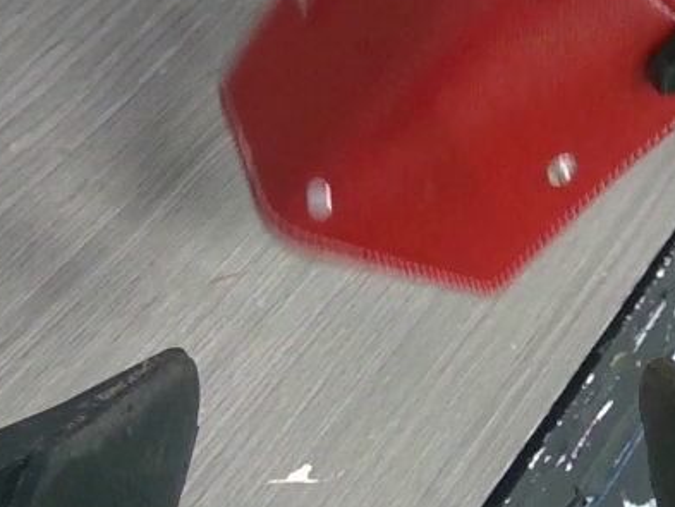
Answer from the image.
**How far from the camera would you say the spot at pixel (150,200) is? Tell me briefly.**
The depth of the spot at pixel (150,200) is 11.3 in.

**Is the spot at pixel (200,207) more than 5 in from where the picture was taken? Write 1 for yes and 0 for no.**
1

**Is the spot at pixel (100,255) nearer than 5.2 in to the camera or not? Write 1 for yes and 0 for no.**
0

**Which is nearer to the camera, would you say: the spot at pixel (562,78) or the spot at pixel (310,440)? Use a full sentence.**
Looking at the spot at pixel (562,78) and the spot at pixel (310,440), the camera sits closer to the spot at pixel (562,78).

